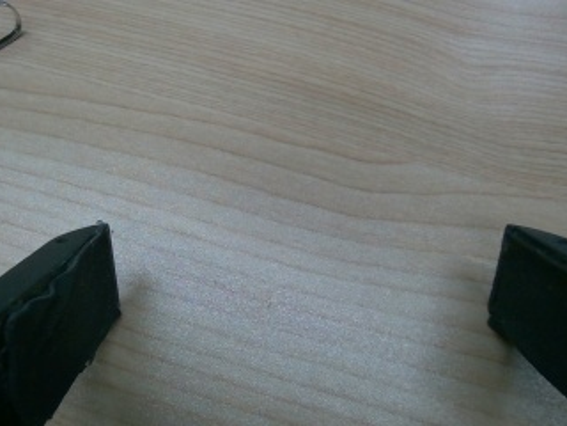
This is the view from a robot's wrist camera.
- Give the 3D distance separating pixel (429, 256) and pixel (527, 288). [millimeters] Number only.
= 29
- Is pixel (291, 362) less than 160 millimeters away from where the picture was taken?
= yes
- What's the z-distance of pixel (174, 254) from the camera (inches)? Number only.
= 4
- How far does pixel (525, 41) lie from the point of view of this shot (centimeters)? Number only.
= 14
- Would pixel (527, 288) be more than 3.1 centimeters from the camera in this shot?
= yes
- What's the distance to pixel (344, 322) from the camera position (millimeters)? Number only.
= 95
